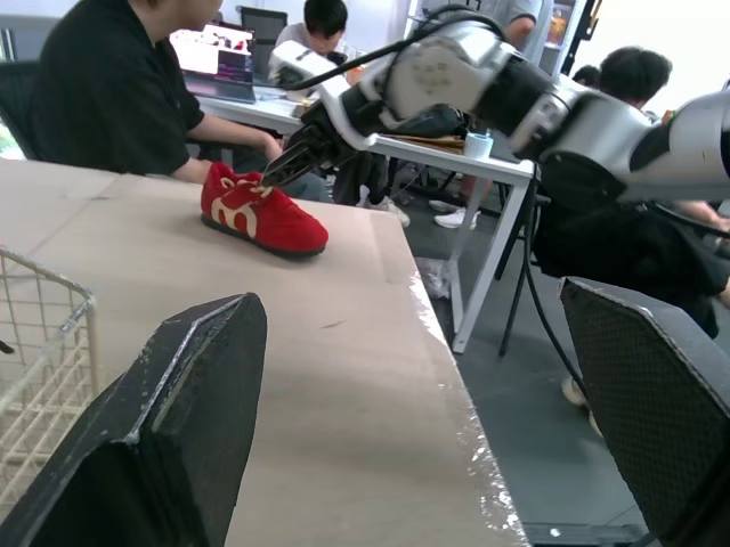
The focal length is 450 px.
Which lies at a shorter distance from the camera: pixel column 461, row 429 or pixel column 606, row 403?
Pixel column 606, row 403 is closer to the camera.
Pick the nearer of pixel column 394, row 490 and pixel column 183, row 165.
Pixel column 394, row 490 is closest.
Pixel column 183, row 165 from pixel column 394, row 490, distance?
Approximately 868 millimetres.
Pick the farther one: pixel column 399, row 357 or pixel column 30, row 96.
The farther one is pixel column 30, row 96.
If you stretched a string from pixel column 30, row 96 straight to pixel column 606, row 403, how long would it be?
It's about 1056 millimetres.
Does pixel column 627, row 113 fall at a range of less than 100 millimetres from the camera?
Nope
